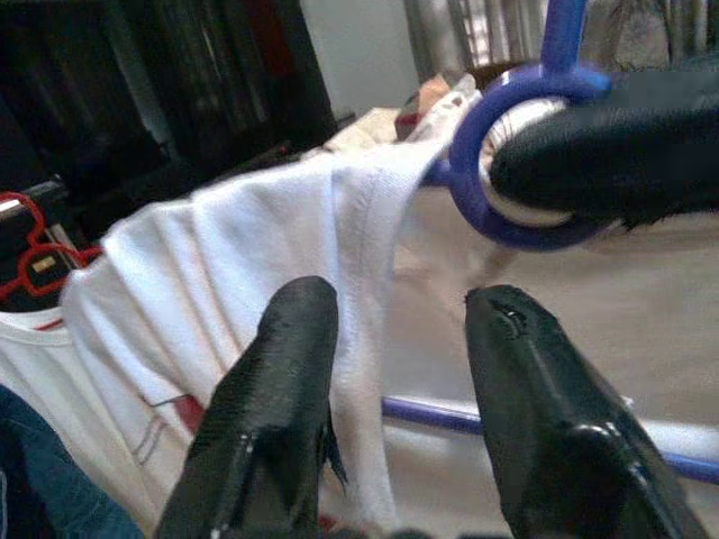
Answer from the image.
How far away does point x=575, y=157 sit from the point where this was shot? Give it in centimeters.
~10.2 centimetres
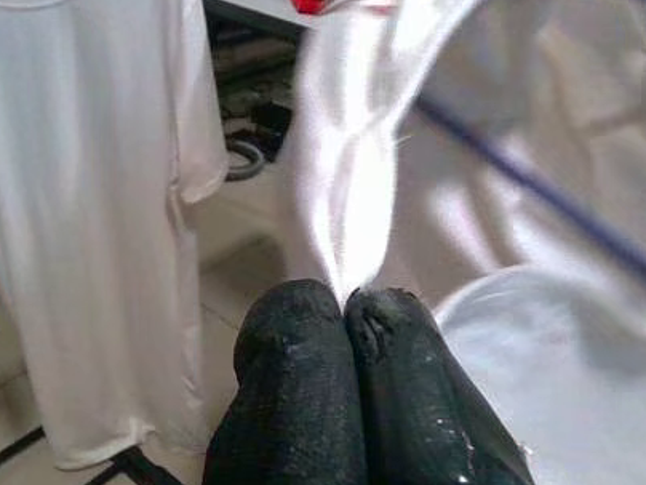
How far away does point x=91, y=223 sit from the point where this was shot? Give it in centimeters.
~75.8 centimetres
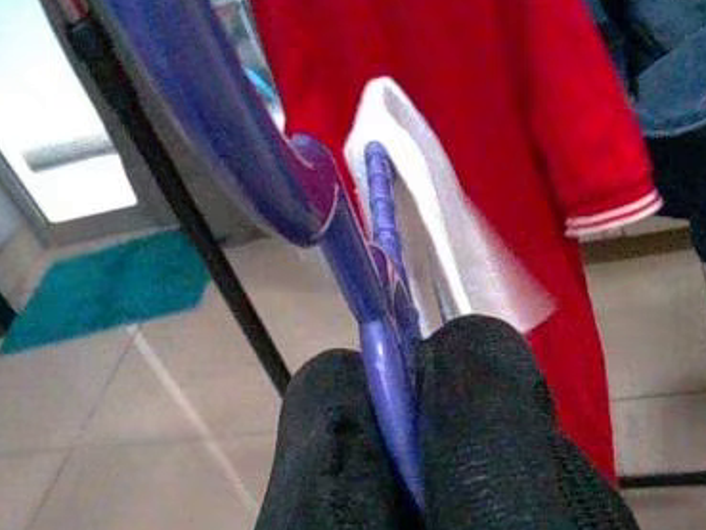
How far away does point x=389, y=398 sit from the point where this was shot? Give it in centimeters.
~7.4 centimetres
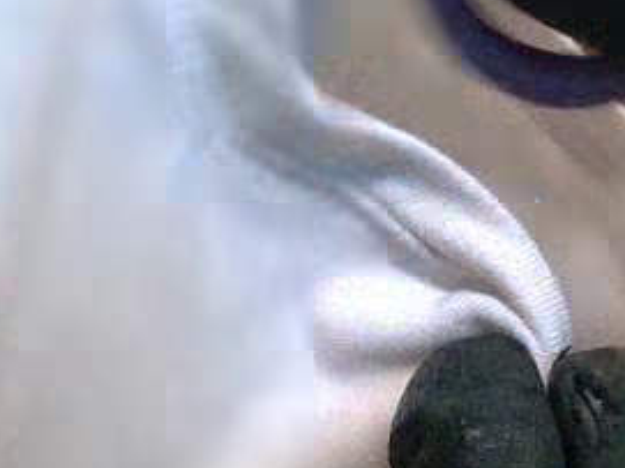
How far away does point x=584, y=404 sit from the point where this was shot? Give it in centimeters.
~7.4 centimetres
